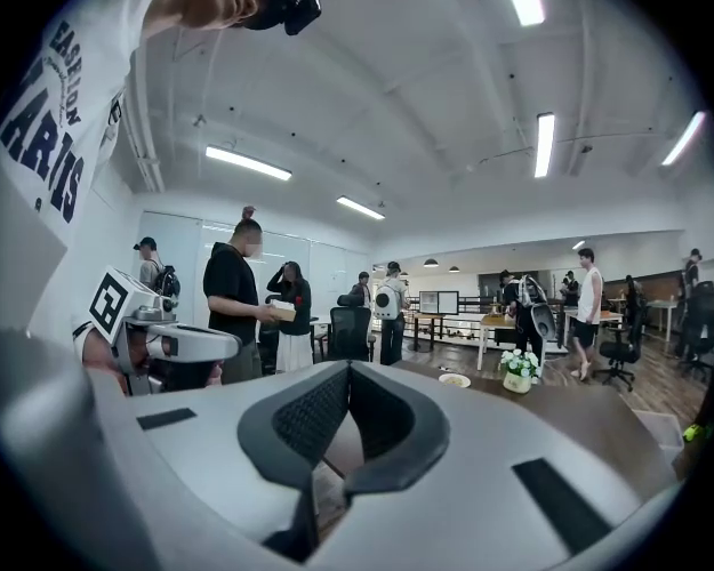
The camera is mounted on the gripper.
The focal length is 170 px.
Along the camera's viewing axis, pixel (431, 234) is thirteen feet out.
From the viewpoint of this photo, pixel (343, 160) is ten feet away.
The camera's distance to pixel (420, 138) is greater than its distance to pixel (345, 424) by six feet.
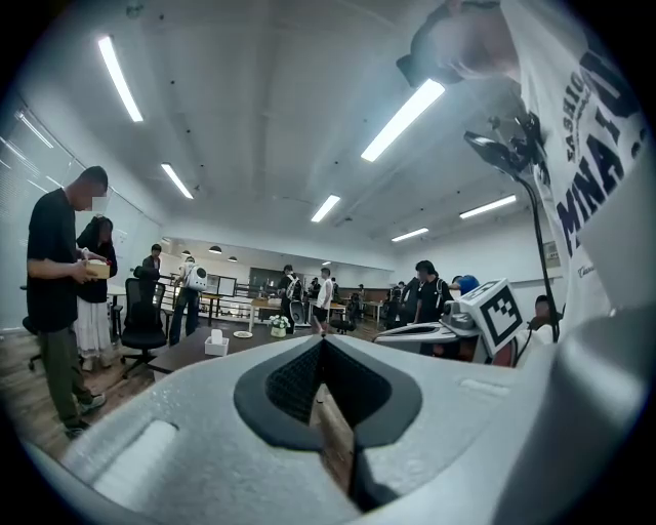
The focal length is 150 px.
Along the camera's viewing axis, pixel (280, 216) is fifteen feet out.
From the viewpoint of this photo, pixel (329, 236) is seventeen feet away.
